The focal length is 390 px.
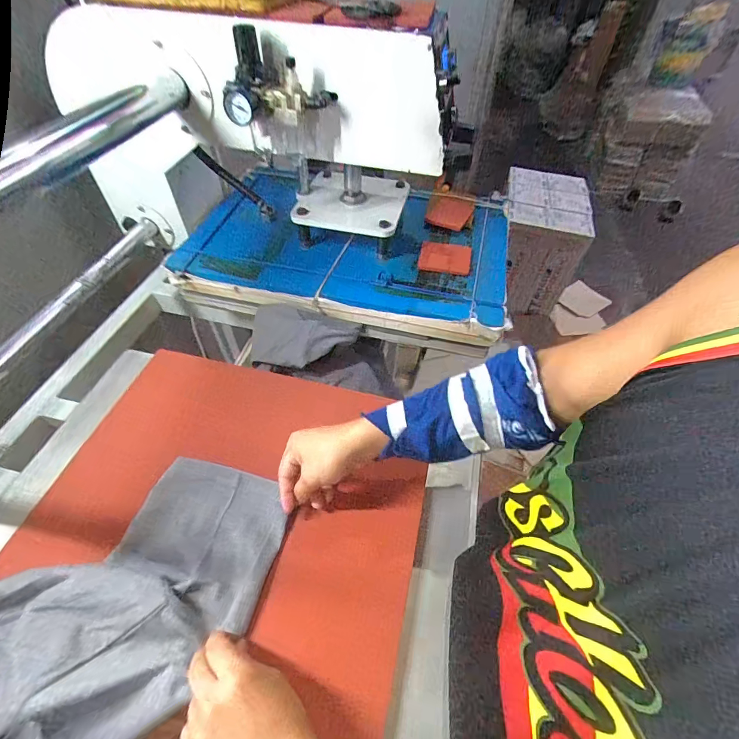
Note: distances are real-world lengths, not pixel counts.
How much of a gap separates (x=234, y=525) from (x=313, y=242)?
0.495 metres

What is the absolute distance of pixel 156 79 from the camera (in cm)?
57.8

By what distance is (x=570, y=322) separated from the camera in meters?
2.139

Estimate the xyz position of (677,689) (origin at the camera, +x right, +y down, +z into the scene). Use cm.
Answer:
(12.2, 12.7, 15.4)

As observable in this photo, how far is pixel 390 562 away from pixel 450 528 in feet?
0.299

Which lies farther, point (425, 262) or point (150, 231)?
point (150, 231)

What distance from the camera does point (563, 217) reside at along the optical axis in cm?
147.3

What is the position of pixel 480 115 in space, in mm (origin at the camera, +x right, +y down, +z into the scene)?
(640, -1460, 2224)

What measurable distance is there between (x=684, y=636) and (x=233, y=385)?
548mm

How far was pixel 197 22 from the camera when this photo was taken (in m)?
0.496

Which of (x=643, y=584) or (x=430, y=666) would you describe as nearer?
(x=643, y=584)

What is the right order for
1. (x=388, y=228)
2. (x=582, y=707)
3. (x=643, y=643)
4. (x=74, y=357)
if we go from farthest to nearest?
(x=74, y=357) → (x=388, y=228) → (x=582, y=707) → (x=643, y=643)

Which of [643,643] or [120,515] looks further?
[120,515]

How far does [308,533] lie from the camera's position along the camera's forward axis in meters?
0.466

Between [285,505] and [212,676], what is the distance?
166 millimetres

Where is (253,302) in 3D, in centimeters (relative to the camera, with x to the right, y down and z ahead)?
(-21.7, -12.5, 72.6)

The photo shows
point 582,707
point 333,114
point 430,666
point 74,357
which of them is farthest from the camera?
point 74,357

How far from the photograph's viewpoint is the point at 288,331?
643 mm

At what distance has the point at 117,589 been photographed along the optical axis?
393mm

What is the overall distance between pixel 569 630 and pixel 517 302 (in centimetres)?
162.8

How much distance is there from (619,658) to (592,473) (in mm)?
87

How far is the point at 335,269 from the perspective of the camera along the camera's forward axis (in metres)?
0.683

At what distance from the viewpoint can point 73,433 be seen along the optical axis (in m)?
0.580
